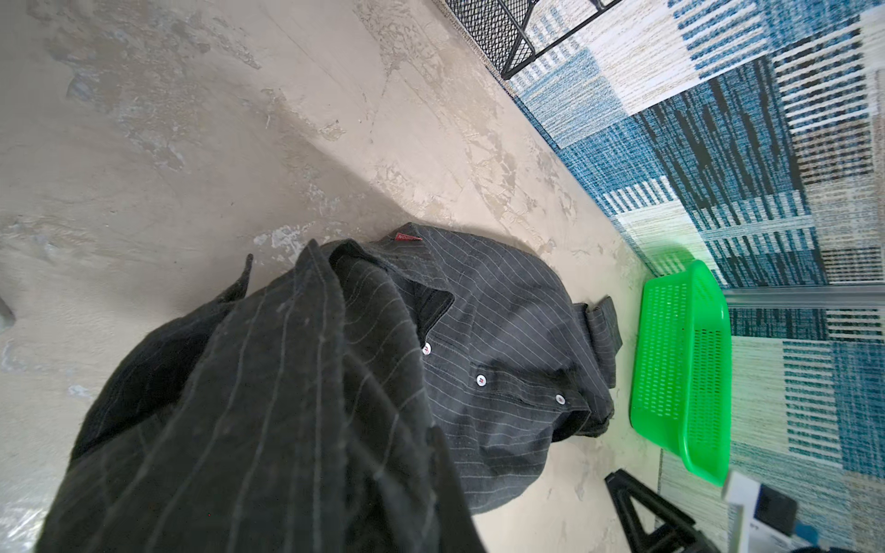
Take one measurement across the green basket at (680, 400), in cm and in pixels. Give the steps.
Actual size ≈ 31.9 cm
Opposite edges: (679, 455), (684, 271)
Size in the image = √((684 − 679)² + (455 − 271)²) = 184 px
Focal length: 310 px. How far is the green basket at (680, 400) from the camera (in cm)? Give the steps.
Depth = focal length × actual size ÷ size in the image = 310 × 31.9 ÷ 184 = 53.7 cm
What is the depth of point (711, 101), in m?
0.42
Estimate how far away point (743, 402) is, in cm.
65.5
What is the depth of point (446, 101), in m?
0.39
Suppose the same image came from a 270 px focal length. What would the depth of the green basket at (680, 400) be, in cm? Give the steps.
Depth = focal length × actual size ÷ size in the image = 270 × 31.9 ÷ 184 = 46.8 cm
